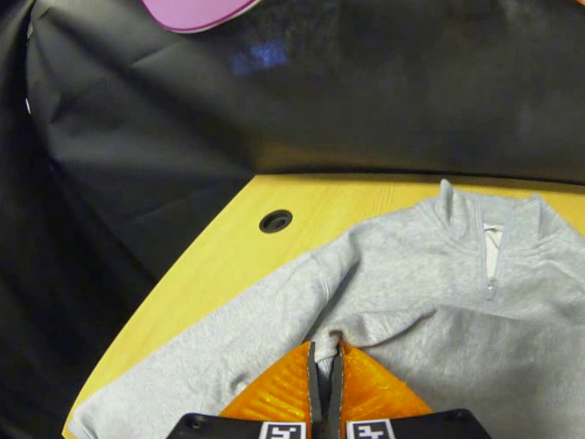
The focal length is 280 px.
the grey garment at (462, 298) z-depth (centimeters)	22
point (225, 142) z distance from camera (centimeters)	45
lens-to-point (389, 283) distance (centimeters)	28
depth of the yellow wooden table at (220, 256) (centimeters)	42
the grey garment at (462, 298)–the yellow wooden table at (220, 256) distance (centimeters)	34
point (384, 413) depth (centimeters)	7
